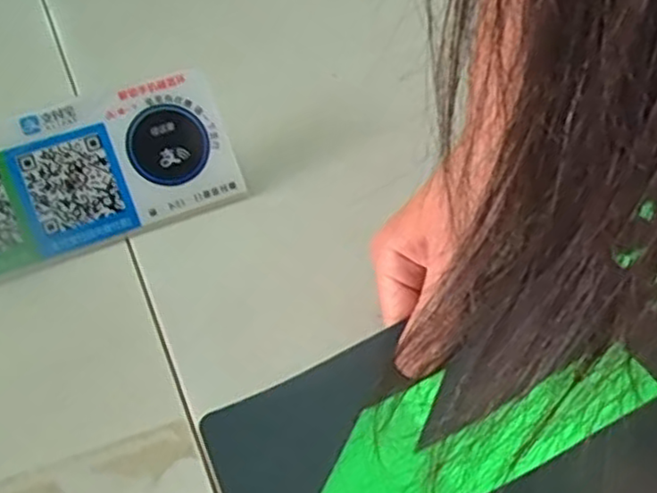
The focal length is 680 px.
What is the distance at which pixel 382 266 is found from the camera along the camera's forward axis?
0.326m

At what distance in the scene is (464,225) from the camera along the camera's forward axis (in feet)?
1.035

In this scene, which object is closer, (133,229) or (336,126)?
(133,229)

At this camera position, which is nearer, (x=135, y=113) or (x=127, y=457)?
(x=127, y=457)

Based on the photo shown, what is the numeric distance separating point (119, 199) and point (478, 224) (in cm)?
21.4

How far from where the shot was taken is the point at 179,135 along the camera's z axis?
421 millimetres

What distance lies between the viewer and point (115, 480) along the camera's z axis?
0.284 meters

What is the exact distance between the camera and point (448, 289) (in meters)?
0.313

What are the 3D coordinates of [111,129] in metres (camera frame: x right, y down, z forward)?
(-0.134, -0.073, 0.404)

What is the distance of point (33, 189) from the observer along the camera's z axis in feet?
1.260

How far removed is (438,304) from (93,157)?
0.226 metres

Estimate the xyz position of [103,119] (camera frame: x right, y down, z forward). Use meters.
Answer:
(-0.139, -0.079, 0.405)

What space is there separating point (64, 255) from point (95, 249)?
0.062 feet

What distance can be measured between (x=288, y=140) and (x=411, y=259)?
0.683ft

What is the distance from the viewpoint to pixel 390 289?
322 mm

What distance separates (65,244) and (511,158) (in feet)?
0.823

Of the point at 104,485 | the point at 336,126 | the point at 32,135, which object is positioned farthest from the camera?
the point at 336,126

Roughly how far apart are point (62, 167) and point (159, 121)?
0.067 meters

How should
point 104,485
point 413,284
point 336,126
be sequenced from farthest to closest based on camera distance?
point 336,126, point 413,284, point 104,485

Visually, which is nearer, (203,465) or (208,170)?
(203,465)

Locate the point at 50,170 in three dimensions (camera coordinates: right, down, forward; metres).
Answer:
(-0.167, -0.046, 0.390)

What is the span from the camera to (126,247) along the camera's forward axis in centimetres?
40.3

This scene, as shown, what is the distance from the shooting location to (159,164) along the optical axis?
41.4cm
